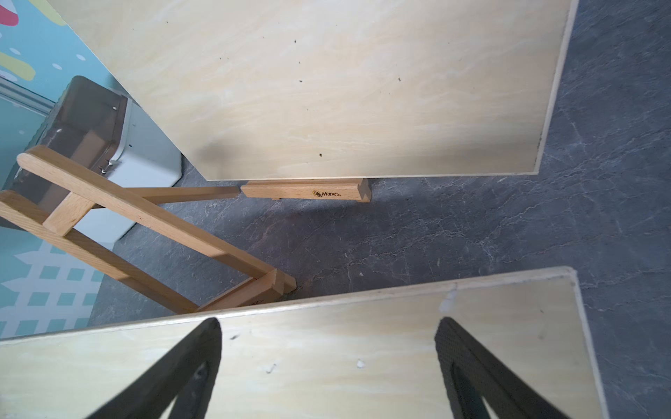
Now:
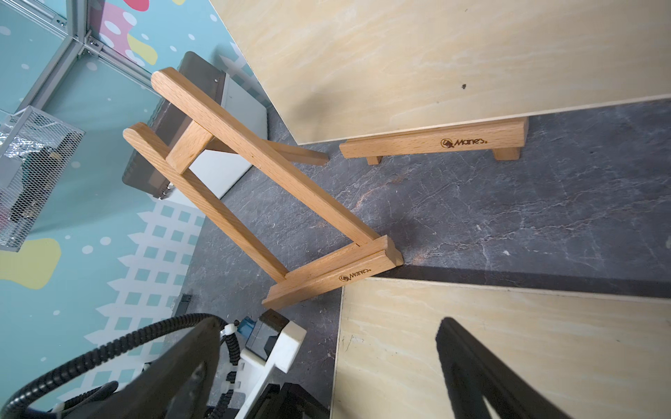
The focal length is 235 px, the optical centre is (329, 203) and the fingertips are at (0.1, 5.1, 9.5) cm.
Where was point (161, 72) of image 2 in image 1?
[29, 153]
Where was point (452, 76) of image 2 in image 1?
[311, 147]
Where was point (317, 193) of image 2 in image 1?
[208, 242]
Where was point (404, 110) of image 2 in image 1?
[286, 165]
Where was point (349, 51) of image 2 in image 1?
[233, 118]
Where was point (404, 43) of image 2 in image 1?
[273, 121]
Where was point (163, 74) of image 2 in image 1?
[31, 156]
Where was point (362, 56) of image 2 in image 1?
[244, 123]
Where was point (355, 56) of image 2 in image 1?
[239, 122]
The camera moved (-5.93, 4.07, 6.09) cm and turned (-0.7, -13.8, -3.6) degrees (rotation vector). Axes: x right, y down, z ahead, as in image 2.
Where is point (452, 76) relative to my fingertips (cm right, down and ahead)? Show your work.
Same point in image 1: (311, 147)
Lens distortion: small
Corrected for the turn = (311, 147) rotated by (0.7, 13.8, 3.6) degrees = (372, 144)
Shift in x = 372 - 452 = -80 px
Pixels from centre = 372 - 329 = 43 px
Depth = (focal length * move right - pixels from centre * move ahead) / shift = (235 * (-5.93) - 43 * 6.09) / (-80) = (-1393.55 - 261.87) / (-80) = -1655.42 / (-80) = 20.7 cm
Right of the camera ~ 10.9 cm
Down from the camera ~ -10.5 cm
Offset = (right, down, depth) - fingertips = (10.9, -10.5, 20.7) - (0.1, 5.1, 9.5) = (10.8, -15.6, 11.2) cm
Is that point where the fingertips would close? no
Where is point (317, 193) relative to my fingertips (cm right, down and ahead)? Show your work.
Same point in image 1: (208, 242)
Lens distortion: small
Corrected for the turn = (208, 242) rotated by (0.7, 13.8, 3.6) degrees = (271, 230)
Shift in x = 271 - 317 = -46 px
Pixels from centre = 271 - 329 = -58 px
Depth = (focal length * move right - pixels from centre * move ahead) / shift = (235 * (-5.93) - (-58) * 6.09) / (-46) = (-1393.55 - (-353.22)) / (-46) = -1040.33 / (-46) = 22.6 cm
Right of the camera = (x - centre x) * depth / focal length = (317 - 329) * 22.6 / 235 = -1.2 cm
Down from the camera = (y - centre y) * depth / focal length = (193 - 203) * 22.6 / 235 = -1.0 cm
Offset = (right, down, depth) - fingertips = (-1.2, -1.0, 22.6) - (0.1, 5.1, 9.5) = (-1.3, -6.1, 13.1) cm
Is that point where the fingertips would close? no
